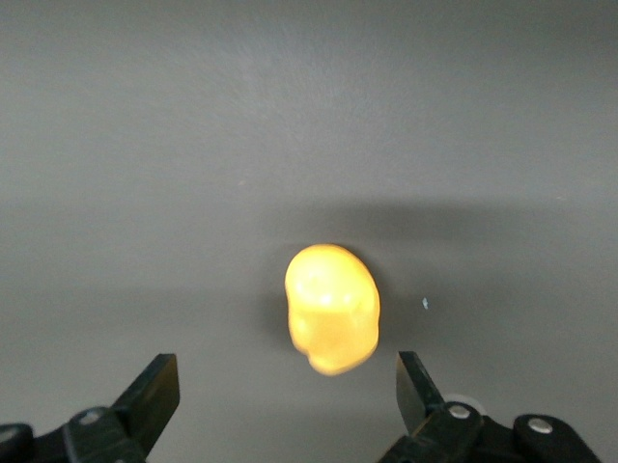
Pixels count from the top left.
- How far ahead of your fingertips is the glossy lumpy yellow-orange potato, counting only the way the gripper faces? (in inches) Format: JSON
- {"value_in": 3.3}
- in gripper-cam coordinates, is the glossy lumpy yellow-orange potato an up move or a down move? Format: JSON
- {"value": "up"}
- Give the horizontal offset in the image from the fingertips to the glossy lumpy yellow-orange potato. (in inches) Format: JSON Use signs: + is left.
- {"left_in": -0.9}
